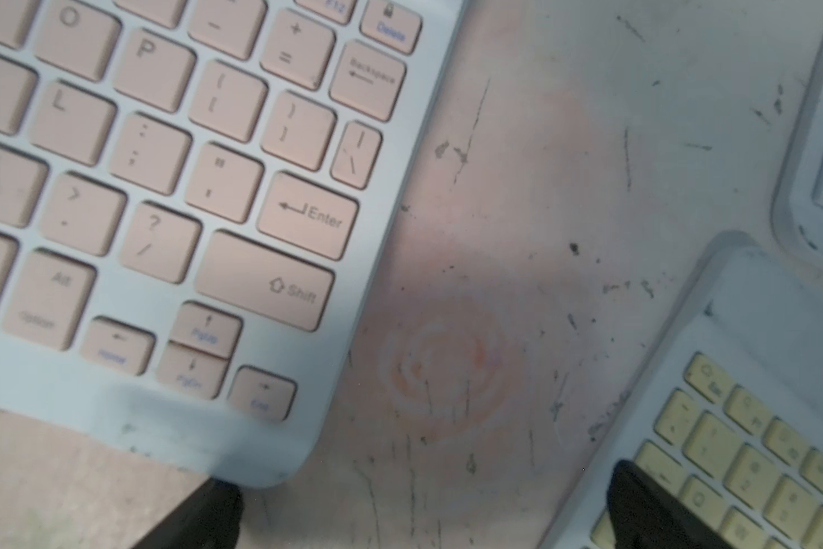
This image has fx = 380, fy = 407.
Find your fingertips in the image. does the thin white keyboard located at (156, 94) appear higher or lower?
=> higher
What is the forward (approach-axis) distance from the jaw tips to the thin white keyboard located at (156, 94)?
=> about 3.0 cm
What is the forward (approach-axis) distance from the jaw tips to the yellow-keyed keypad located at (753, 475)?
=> about 1.5 cm
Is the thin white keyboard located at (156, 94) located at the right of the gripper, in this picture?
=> no
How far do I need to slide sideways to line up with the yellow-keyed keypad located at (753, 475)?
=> 10.4 cm to the right
